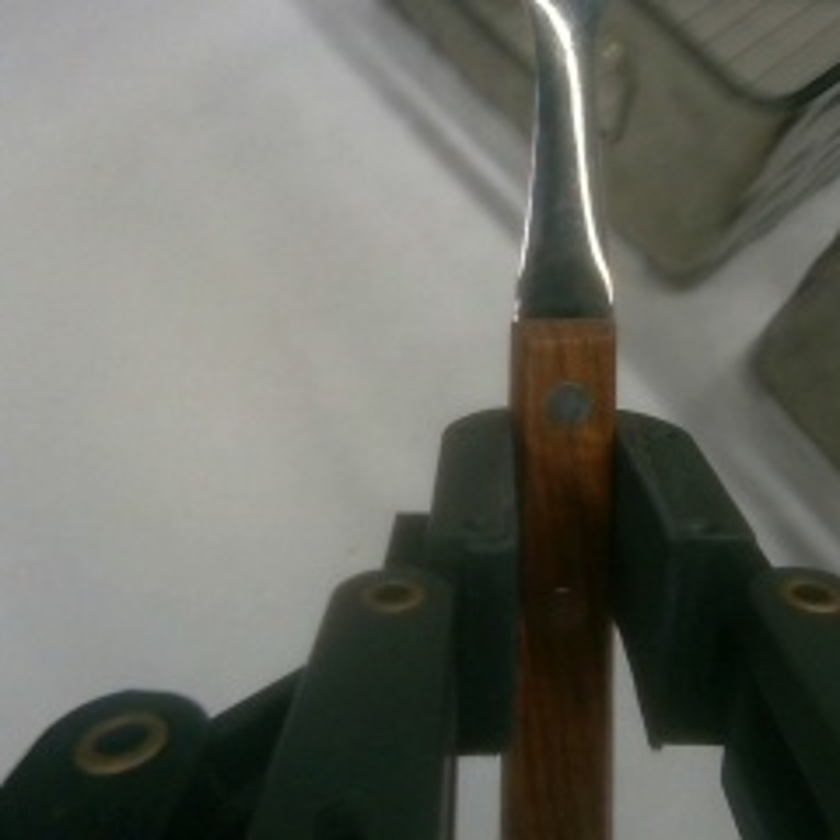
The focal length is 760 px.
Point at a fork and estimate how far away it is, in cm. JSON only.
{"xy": [561, 456], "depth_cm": 8.4}
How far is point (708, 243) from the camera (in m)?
0.194
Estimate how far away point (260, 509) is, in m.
0.196
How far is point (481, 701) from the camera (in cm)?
7.0
